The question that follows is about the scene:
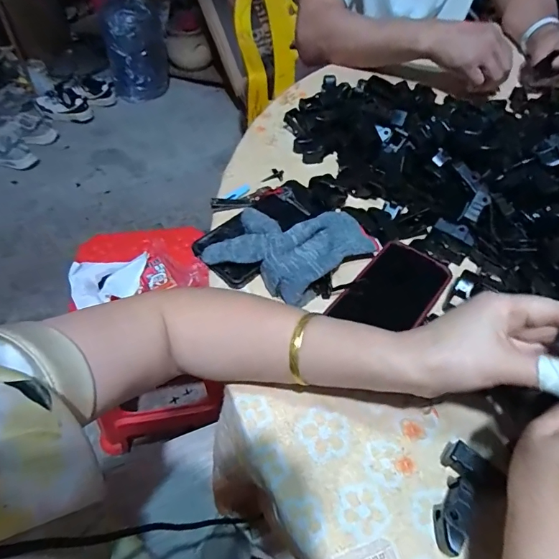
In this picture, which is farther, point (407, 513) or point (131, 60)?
point (131, 60)

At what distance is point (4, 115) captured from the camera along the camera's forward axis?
208.3cm

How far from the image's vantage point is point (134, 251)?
2.856 feet

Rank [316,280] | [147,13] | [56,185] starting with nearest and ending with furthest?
[316,280]
[56,185]
[147,13]

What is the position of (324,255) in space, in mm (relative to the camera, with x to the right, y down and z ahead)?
(45, -24, 404)

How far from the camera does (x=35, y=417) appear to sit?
0.225 m

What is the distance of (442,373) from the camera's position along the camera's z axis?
0.260 meters

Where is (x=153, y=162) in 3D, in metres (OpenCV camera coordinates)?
(-0.567, -0.525, 1.830)

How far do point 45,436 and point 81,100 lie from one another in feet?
7.561

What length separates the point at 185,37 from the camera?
2.290 m

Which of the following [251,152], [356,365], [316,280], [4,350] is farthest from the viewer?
[251,152]

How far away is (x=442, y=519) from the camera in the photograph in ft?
0.948

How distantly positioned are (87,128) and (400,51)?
1.844 meters

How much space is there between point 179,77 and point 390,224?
233.1cm

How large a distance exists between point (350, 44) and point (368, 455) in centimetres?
66.6

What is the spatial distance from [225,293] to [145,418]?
2.431 ft

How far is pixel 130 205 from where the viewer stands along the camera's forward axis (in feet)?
5.648

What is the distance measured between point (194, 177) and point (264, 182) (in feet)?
4.324

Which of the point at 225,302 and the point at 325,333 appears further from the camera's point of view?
the point at 225,302

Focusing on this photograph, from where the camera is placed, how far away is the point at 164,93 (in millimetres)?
2333

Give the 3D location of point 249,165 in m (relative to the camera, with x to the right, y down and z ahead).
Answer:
(-0.040, -0.151, 0.541)

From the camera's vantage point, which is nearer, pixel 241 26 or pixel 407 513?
pixel 407 513

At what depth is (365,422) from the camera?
0.341 metres
